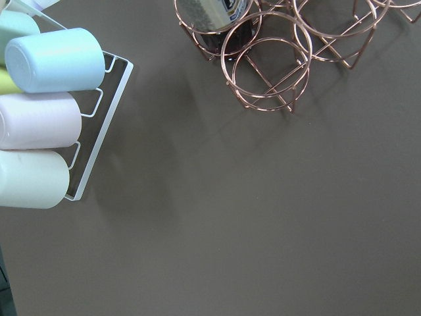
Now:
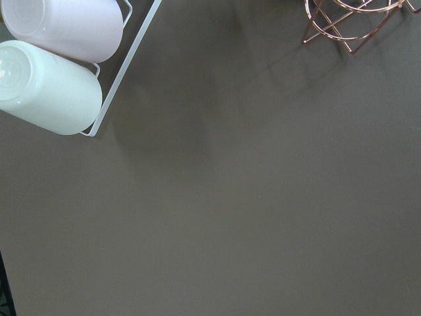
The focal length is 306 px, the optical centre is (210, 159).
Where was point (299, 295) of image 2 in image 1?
out of view
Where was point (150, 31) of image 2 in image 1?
[120, 107]
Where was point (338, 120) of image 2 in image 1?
[285, 175]
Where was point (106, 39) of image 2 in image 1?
[66, 131]
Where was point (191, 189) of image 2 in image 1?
[159, 244]
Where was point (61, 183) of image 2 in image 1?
[56, 240]
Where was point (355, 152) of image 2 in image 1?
[303, 205]
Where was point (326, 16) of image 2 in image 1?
[267, 81]
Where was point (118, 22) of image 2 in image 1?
[76, 116]
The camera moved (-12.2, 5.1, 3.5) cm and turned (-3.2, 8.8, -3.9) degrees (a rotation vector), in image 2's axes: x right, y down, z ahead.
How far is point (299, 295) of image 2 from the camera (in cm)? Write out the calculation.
Same point in image 1: out of view, so can't triangulate
Estimated depth ≈ 37.3 cm
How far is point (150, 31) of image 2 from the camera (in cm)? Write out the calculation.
Same point in image 1: (120, 107)
Lens distortion: small
Corrected for the turn = (120, 107) rotated by (3.2, -8.8, 3.9) degrees = (69, 77)
Parallax in x = 69 - 150 = -81 px
Pixels from centre = 69 - 210 = -141 px
Depth = (focal length × move right - pixels from centre × move ahead) / parallax = (306 × (-12.2) - (-141) × 3.5) / (-81) = (-3733.2 - (-493.5)) / (-81) = -3239.7 / (-81) = 40.0 cm
